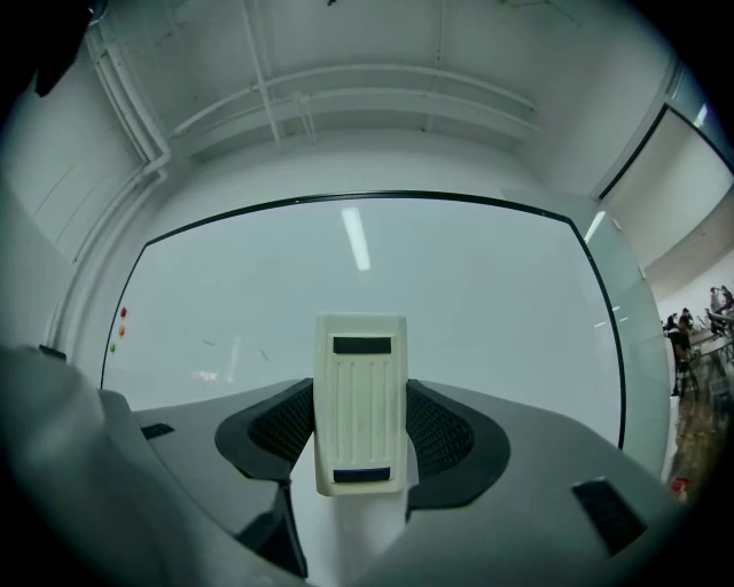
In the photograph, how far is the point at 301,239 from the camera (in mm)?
229

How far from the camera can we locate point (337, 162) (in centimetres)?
98.5

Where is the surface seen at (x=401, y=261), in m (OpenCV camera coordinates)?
(0.042, -0.037, 0.199)

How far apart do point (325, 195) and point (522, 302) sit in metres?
0.33

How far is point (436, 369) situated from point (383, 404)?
8.4 centimetres

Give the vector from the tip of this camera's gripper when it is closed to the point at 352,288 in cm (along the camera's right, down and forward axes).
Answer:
(-0.8, -5.8, 8.2)

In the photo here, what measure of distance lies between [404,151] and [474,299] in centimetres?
140.0

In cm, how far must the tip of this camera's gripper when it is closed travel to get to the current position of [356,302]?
8.7

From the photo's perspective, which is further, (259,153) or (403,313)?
(259,153)

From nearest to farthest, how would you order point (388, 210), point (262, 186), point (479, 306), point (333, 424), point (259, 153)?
point (333, 424) < point (479, 306) < point (388, 210) < point (262, 186) < point (259, 153)

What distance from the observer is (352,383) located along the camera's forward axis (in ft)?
0.28

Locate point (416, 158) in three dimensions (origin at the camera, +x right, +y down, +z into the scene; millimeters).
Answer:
(355, -947, 1011)

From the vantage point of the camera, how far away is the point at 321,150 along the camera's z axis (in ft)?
3.57

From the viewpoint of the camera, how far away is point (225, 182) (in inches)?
39.13

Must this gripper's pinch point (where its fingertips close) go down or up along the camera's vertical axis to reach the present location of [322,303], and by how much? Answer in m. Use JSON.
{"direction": "up", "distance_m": 0.042}

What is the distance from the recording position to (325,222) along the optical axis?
0.24 metres

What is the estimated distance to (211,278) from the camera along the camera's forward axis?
21.8 centimetres

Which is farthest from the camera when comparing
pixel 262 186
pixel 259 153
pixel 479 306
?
pixel 259 153

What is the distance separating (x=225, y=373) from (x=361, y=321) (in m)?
0.19

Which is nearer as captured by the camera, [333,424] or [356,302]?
[333,424]

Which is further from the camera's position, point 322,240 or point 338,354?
point 322,240

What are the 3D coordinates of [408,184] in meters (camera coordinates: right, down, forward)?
(0.234, -0.604, 0.848)

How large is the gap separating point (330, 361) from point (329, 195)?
0.897ft

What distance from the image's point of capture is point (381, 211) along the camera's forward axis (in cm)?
23.9

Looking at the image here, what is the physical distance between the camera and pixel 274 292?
195mm

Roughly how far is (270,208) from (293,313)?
0.724ft

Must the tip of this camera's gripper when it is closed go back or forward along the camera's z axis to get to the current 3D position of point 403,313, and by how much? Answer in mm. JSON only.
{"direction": "forward", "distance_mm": 65}
